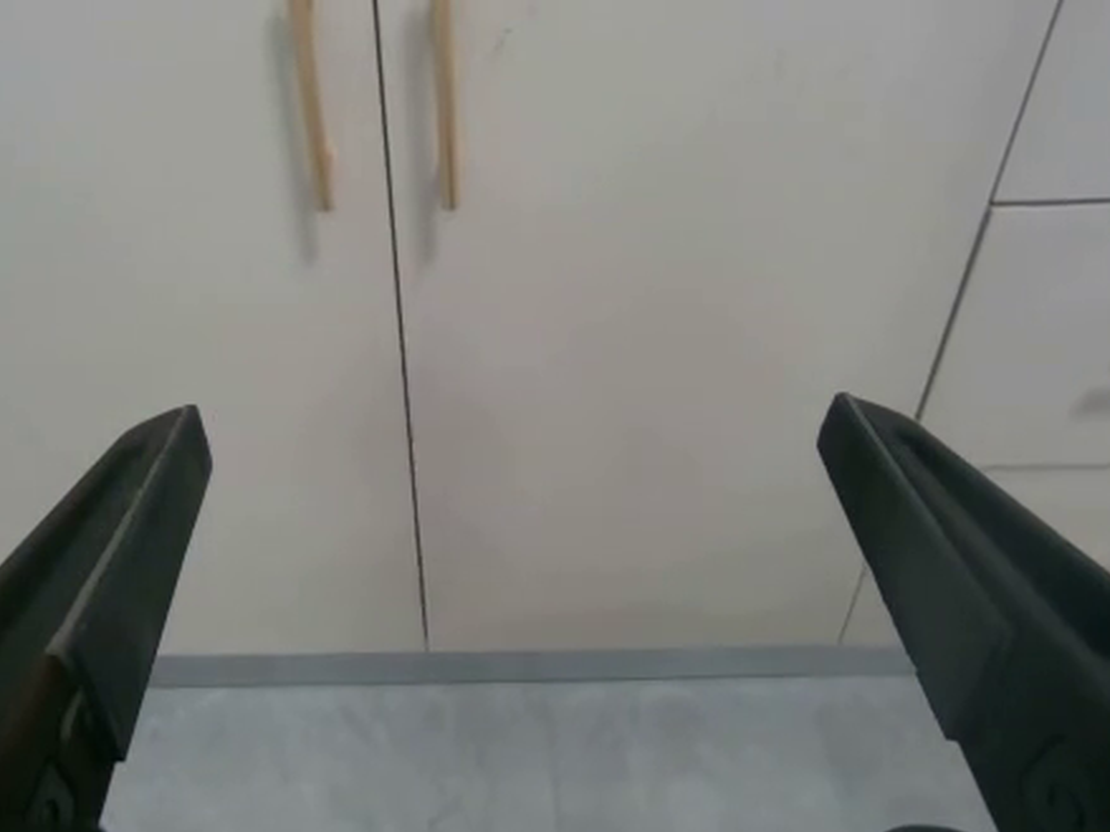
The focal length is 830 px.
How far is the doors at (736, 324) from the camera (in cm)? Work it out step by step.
Actual size ≈ 39.4 cm
Endpoints: (408, 324), (941, 324)
Size in pixels = 941 - 408 = 533 px
Depth = focal length × actual size / size in pixels = 830 × 39.4 / 533 = 61.4 cm
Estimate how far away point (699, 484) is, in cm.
70.1
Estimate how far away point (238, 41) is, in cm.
49.2
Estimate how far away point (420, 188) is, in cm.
54.8
